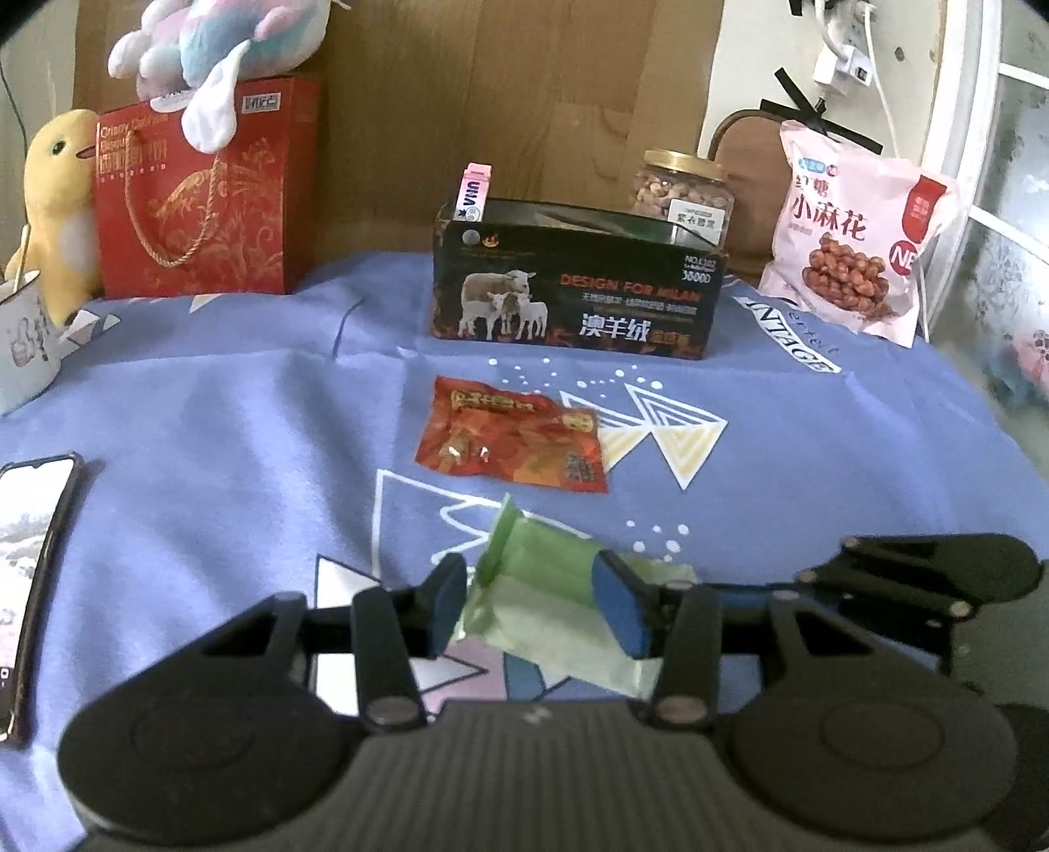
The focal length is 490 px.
In real life, the red snack bag seen at x=526, y=439 is about 0.088 m long.
Measured in 3D, the distance from the blue cloth seen at x=246, y=436 to the pink snack bag seen at x=861, y=214 is 0.610 m.
Comparing the dark box seen at x=533, y=273 and the blue cloth seen at x=246, y=436, the more distant object is the dark box.
